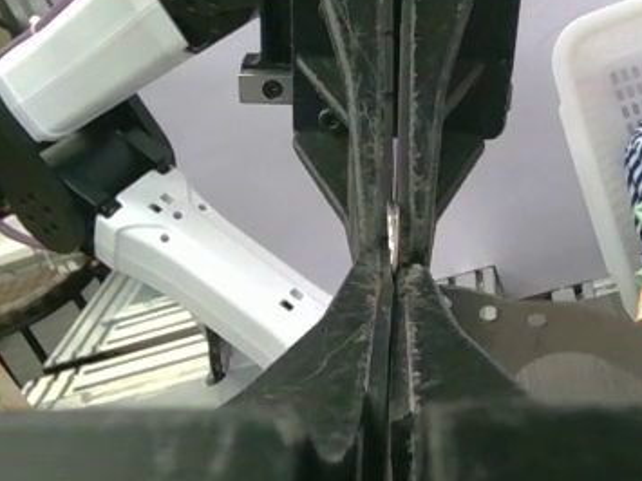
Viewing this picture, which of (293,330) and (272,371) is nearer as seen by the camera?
(272,371)

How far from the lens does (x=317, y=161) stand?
205mm

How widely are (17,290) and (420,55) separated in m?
1.612

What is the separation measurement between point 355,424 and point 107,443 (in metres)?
0.044

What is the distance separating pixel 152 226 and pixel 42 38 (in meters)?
0.127

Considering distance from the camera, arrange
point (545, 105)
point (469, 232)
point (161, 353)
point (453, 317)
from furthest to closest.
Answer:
point (161, 353), point (469, 232), point (545, 105), point (453, 317)

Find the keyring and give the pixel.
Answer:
(393, 228)

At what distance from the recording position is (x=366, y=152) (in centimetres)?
15.6

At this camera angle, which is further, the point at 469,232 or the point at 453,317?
the point at 469,232

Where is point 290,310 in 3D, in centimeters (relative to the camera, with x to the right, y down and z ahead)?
(-1.7, 4.1, 48.3)

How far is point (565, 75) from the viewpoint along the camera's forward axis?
588mm

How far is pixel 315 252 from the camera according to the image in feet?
2.655

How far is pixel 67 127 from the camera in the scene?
1.511ft

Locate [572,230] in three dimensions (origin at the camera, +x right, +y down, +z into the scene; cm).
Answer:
(24.9, -1.0, 75.2)

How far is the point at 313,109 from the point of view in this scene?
0.687 ft

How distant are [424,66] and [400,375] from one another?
3.45 inches

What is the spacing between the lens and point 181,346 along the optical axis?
0.924 metres

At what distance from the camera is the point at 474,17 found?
195 millimetres
